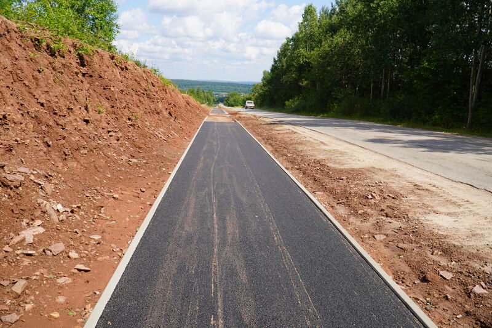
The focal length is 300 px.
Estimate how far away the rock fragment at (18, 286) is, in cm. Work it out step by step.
Endpoints: (25, 279), (14, 293)
Real size: about 20.9 cm
Size in the image = sqrt((25 - 14)^2 + (293 - 279)^2) = 18 px
Distance from the camera = focal length * real size / size in the image = 300 * 20.9 / 18 = 348.3 cm
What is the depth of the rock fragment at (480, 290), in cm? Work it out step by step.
Endpoints: (471, 291), (487, 291)
Real size: about 20.3 cm
Size in the image = 487 - 471 = 16 px
Distance from the camera = focal length * real size / size in the image = 300 * 20.3 / 16 = 380.6 cm
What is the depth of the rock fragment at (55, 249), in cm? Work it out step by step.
Endpoints: (50, 252), (63, 244)
Real size: about 23.8 cm
Size in the image = sqrt((63 - 50)^2 + (252 - 244)^2) = 15 px
Distance from the camera = focal length * real size / size in the image = 300 * 23.8 / 15 = 476.0 cm
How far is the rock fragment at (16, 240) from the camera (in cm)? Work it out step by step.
Endpoints: (8, 244), (25, 235)
Real size: about 27.4 cm
Size in the image = sqrt((25 - 8)^2 + (244 - 235)^2) = 19 px
Distance from the camera = focal length * real size / size in the image = 300 * 27.4 / 19 = 432.6 cm
